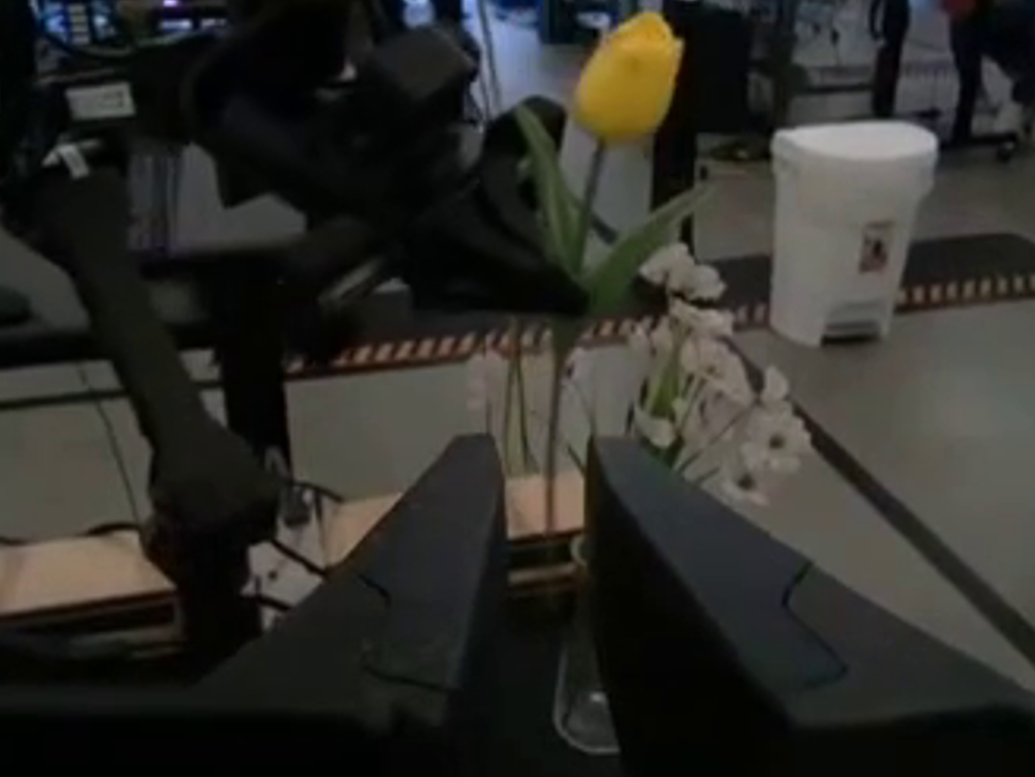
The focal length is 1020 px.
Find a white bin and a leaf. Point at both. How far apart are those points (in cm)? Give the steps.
White bin: pixel (853, 168), depth ≈ 280.9 cm
Leaf: pixel (613, 292), depth ≈ 45.8 cm
Difference in the image plane ≈ 110.1 cm
Depth difference = 280.9 - 45.8 = 235.1 cm
Total distance = sqrt(difference in the image plane^2 + depth difference^2) = sqrt(110.1^2 + 235.1^2) = 259.6 cm
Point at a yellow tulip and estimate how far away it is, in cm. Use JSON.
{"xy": [635, 64], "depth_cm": 38.9}
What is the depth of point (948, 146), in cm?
484.9
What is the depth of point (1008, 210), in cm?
412.6
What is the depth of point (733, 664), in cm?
6.3
